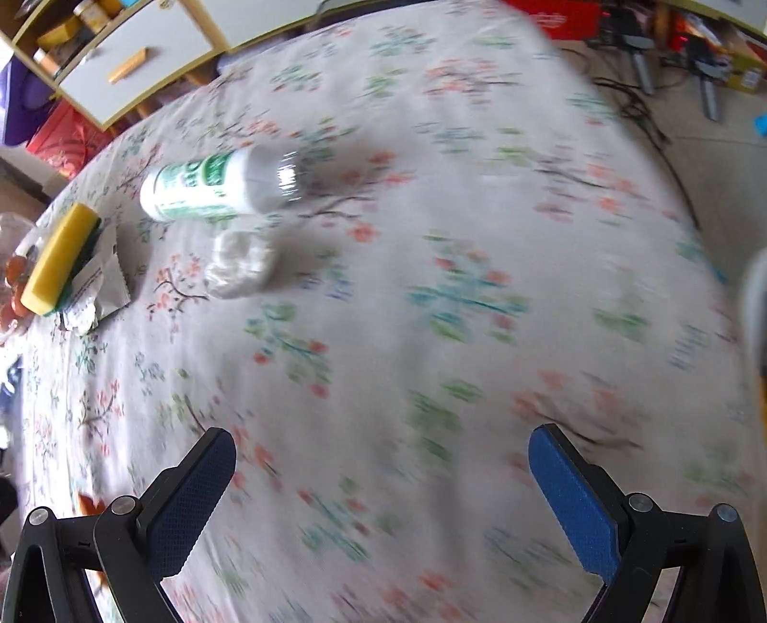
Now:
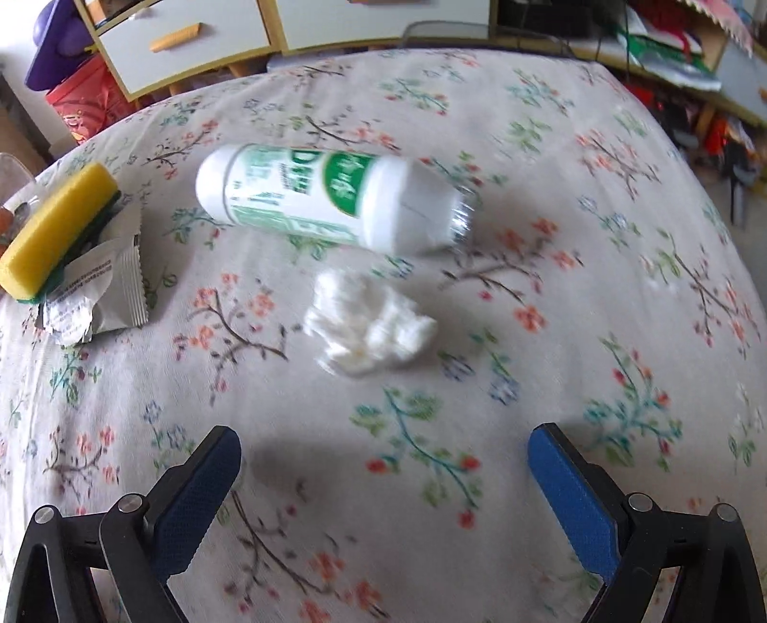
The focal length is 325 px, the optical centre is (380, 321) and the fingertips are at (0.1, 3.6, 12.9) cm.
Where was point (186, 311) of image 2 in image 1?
[152, 287]
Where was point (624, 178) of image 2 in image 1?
[477, 92]
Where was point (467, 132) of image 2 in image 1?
[331, 99]
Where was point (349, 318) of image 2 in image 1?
[228, 263]
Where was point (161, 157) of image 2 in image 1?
[125, 183]
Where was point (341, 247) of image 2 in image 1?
[238, 216]
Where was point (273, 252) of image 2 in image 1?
[199, 232]
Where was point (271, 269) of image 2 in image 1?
[198, 244]
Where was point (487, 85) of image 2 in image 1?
[355, 50]
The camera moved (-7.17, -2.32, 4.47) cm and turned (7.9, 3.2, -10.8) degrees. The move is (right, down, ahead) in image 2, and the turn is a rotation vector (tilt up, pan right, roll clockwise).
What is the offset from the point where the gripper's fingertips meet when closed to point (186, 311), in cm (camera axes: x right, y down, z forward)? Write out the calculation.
In image 1: (152, 287)
Lens distortion: too large to triangulate
Estimated depth ~ 13.5 cm
Right of the camera ~ -9.3 cm
Down from the camera ~ -0.5 cm
Offset = (right, down, depth) - fingertips = (-9.3, -0.5, 13.5) - (0.1, 3.6, 12.9) = (-9.4, -4.1, 0.6) cm
Would closing now pinch that exact spot? no
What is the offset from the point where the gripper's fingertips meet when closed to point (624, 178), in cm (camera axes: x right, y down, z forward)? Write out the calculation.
In image 1: (477, 92)
Lens distortion: too large to triangulate
Estimated depth ~ 15.1 cm
Right of the camera ~ 15.8 cm
Down from the camera ~ -9.3 cm
Offset = (right, down, depth) - fingertips = (15.8, -9.3, 15.1) - (0.1, 3.6, 12.9) = (15.7, -12.9, 2.2) cm
Would closing now pinch that exact spot? no
